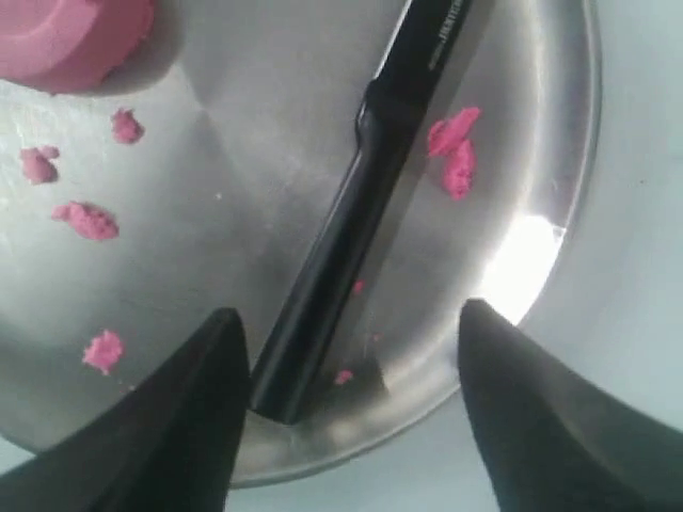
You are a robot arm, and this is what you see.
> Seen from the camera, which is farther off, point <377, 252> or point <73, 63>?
Point <377, 252>.
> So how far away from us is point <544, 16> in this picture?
18.2cm.
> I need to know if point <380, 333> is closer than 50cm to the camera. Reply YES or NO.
YES.
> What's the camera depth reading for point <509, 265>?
19.1cm.
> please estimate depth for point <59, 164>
17.8cm.
